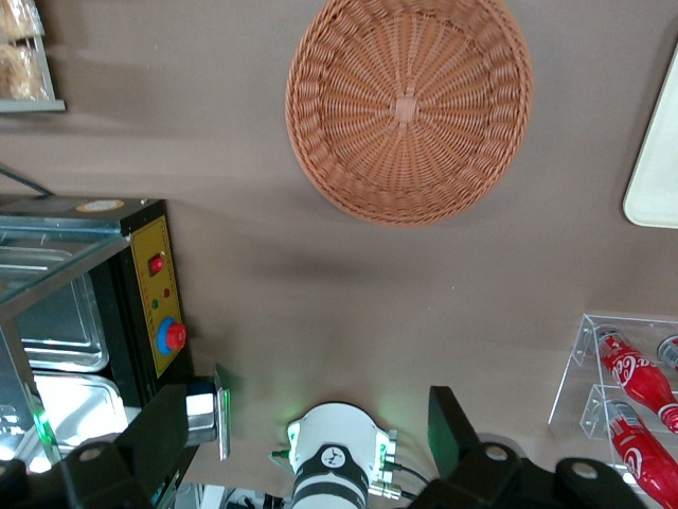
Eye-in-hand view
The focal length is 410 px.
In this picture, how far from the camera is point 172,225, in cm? 63.8 centimeters
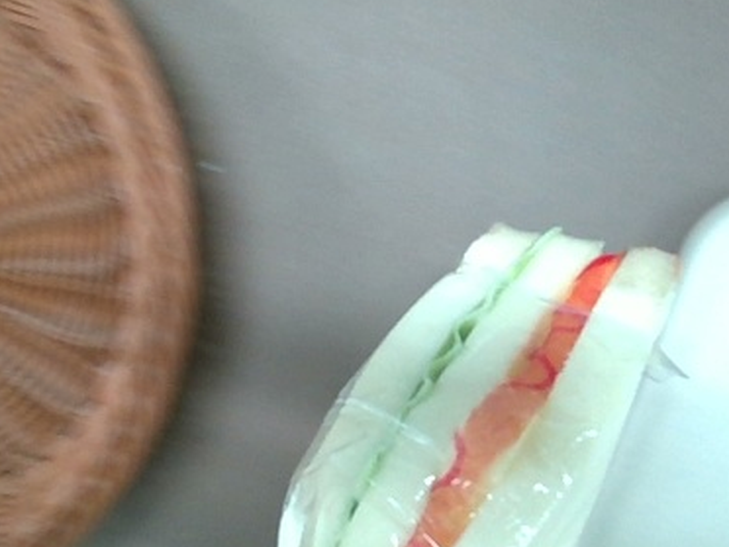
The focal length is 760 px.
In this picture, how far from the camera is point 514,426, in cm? 16.9 centimeters
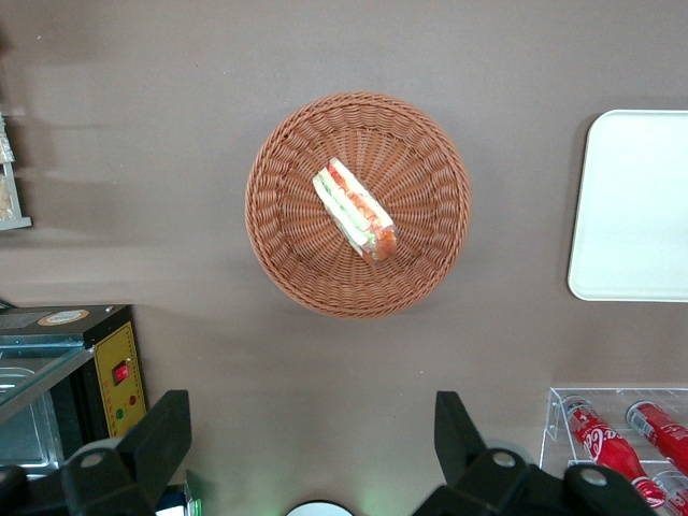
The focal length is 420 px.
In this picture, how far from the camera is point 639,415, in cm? 63.9 centimeters
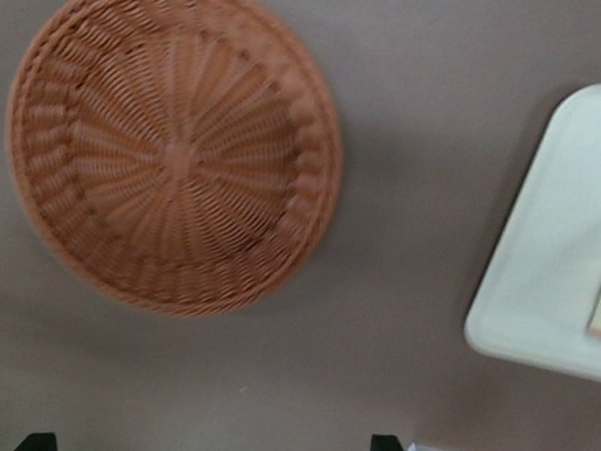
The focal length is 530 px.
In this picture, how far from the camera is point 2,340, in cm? 59.0 centimeters
